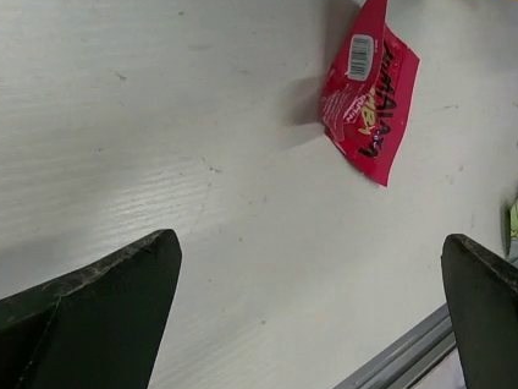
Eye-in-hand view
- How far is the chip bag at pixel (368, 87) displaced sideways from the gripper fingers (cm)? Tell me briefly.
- About 2.6 cm to the right, I think.
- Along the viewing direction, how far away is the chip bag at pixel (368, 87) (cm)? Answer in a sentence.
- The chip bag at pixel (368, 87) sits about 24.2 cm away.
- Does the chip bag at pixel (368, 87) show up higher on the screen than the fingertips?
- Yes.
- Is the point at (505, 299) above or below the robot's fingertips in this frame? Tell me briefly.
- The point at (505, 299) appears below the robot's fingertips in the frame.
